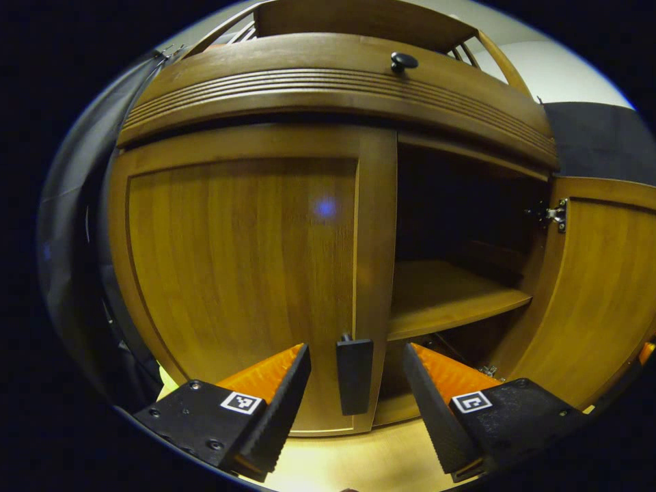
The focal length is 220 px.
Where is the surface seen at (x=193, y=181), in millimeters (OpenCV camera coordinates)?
(-108, -57, 143)

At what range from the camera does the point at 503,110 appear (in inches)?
5.59

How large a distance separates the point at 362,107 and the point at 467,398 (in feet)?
0.68

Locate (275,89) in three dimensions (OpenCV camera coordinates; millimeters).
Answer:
(-47, -135, 124)

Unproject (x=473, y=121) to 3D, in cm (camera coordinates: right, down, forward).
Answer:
(13.3, -13.7, 14.2)

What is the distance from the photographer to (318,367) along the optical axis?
20.3 centimetres

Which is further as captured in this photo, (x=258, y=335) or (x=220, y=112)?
(x=258, y=335)

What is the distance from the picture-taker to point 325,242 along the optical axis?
17.0cm

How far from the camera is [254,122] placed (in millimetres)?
135

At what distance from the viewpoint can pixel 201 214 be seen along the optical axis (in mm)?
151

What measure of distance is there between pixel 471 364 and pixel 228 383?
1.797 ft

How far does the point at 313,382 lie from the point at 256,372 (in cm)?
14.7

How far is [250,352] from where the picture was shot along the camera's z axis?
187mm

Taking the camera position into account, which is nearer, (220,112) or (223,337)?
(220,112)

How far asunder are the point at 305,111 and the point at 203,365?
0.30m

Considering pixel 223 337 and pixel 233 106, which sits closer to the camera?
pixel 233 106

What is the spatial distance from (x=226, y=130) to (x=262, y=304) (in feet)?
0.54

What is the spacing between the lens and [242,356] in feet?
0.61

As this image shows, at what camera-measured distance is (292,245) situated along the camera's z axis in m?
0.17

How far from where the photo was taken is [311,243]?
0.552ft

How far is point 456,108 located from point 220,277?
10.69 inches
